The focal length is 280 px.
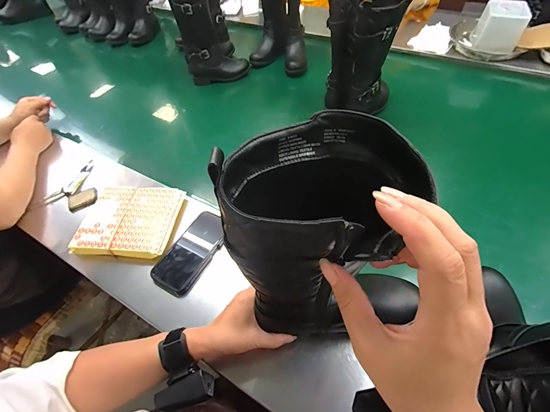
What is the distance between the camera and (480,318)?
0.474 feet

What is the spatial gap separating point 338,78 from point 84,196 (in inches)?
26.84

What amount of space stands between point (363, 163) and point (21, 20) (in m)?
2.08

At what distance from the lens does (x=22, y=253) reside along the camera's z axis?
2.105ft

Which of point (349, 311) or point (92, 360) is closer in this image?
point (349, 311)

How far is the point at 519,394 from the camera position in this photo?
0.916 ft

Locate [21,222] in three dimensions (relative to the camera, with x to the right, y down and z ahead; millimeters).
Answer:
(-562, 36, 630)

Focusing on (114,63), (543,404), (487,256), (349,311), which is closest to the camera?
(349,311)

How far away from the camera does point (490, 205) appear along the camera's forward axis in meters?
0.56

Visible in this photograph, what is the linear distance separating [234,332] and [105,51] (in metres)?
1.44

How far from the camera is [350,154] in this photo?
0.806 feet

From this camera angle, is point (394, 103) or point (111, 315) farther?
point (111, 315)

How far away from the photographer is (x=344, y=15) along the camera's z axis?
620 mm

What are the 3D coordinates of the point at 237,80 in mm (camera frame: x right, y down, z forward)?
(-132, -442, 996)

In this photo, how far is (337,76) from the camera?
29.04 inches

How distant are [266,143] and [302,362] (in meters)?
0.36

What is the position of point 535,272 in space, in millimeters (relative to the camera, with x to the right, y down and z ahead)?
(455, 117, 497)

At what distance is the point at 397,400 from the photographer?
16.9 centimetres

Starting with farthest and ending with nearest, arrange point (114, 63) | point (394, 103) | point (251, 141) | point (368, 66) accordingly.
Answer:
point (114, 63) → point (394, 103) → point (368, 66) → point (251, 141)

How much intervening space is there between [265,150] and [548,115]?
1050mm

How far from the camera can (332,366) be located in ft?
1.35

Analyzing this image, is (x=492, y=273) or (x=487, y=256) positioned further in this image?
(x=487, y=256)

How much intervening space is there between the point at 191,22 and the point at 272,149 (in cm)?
82.1
